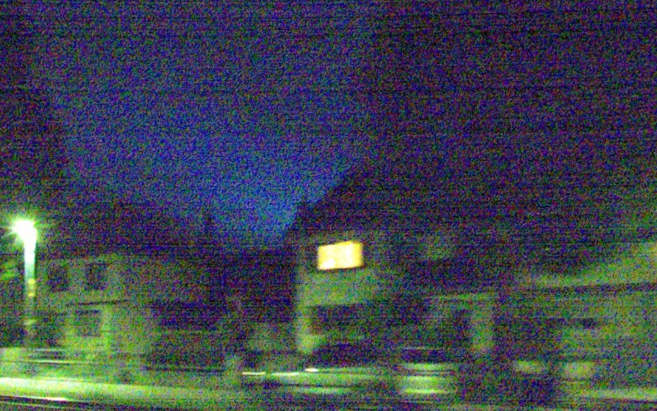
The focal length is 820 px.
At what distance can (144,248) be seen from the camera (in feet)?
151

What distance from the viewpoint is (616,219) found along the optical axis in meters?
13.8

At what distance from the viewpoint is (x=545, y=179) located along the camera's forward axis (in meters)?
17.9

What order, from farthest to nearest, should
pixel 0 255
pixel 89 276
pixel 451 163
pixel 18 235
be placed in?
pixel 89 276, pixel 18 235, pixel 0 255, pixel 451 163

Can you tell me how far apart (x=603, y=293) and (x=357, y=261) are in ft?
31.8

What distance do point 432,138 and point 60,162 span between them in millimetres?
18687

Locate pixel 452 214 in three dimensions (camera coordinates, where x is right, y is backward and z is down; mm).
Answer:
(2231, -15681, 201)

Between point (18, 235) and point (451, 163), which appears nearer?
point (451, 163)

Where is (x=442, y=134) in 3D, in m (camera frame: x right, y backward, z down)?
(2.00, -15.49, -1.19)

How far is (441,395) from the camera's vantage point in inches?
571

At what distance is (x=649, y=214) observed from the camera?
14253mm

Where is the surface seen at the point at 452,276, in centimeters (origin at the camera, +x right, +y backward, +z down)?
(440, -3055, 256)

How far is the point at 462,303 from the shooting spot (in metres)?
32.6

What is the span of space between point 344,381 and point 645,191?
635cm

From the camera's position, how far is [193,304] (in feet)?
154

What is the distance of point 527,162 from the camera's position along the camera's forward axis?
15235 millimetres

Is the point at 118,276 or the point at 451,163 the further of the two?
the point at 118,276

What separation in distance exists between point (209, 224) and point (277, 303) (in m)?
11.6

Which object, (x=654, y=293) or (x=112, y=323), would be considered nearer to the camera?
(x=654, y=293)

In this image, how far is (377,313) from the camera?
29.5m

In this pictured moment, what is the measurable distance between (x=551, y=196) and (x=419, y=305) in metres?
15.0

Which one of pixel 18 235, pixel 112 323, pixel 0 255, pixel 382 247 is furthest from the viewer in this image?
pixel 112 323

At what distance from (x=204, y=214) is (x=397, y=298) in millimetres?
51436
